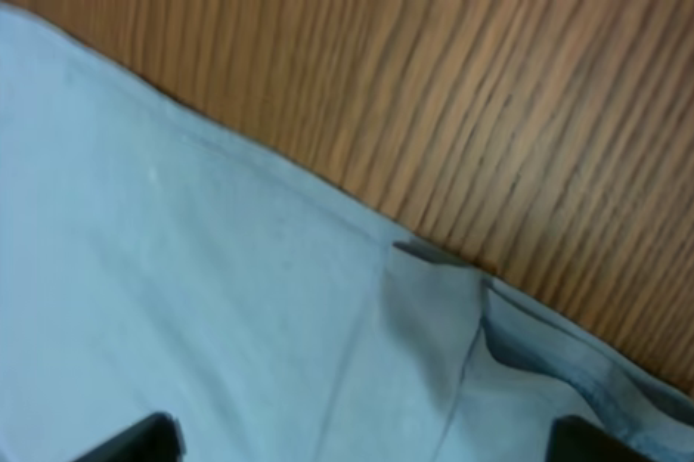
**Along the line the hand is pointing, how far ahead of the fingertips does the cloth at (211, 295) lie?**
12.3 cm.

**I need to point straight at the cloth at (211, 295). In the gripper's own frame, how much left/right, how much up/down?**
Left 7.1 cm / down 3.4 cm.

